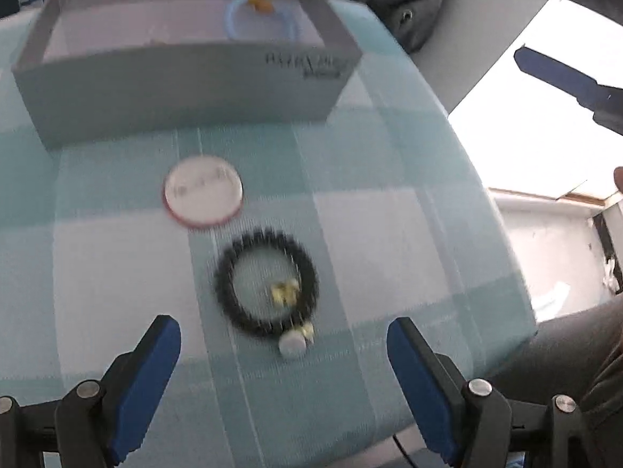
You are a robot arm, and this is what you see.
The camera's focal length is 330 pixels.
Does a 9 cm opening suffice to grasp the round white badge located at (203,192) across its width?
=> yes
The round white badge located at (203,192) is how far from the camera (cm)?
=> 16.5 cm
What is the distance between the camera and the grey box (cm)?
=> 11.6 cm
